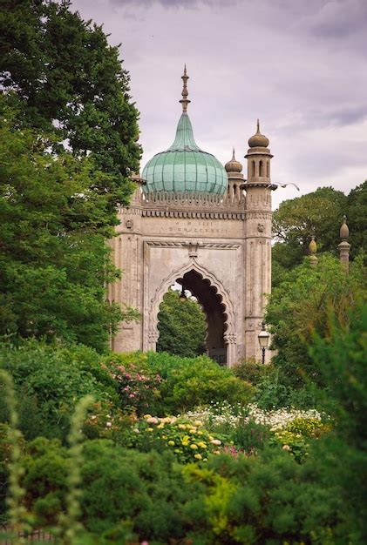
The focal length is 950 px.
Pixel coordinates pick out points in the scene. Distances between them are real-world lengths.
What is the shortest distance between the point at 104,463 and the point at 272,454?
85.8 inches

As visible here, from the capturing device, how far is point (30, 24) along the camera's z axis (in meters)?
25.5

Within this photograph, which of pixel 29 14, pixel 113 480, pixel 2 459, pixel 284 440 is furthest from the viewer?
pixel 29 14

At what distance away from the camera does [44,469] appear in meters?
8.13

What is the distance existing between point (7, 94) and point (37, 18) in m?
2.89

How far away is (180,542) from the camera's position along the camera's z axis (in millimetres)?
7766

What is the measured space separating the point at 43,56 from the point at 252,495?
19879mm

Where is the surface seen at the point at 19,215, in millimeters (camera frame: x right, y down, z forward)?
(-3409, -1188, 19656)

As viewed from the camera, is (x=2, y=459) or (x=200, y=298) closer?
(x=2, y=459)

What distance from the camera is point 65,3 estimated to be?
27.1m

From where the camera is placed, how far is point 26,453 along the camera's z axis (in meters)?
9.45

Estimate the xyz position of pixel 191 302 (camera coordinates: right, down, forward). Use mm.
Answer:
(594, 2277, 71562)

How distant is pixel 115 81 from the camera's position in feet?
90.3

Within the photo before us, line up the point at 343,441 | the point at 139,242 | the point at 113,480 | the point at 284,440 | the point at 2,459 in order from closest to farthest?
the point at 343,441 < the point at 113,480 < the point at 2,459 < the point at 284,440 < the point at 139,242

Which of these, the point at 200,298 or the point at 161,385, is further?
the point at 200,298

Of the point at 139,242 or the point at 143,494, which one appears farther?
the point at 139,242

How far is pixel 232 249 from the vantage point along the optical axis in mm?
43156

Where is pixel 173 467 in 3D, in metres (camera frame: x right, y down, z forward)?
(-0.09, 1.81, 8.77)

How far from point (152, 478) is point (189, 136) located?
39.4 metres

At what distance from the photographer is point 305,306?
843 inches

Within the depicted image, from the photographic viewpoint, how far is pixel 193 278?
46500mm

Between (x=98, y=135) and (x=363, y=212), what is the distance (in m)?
31.6

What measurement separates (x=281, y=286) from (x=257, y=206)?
4655 millimetres
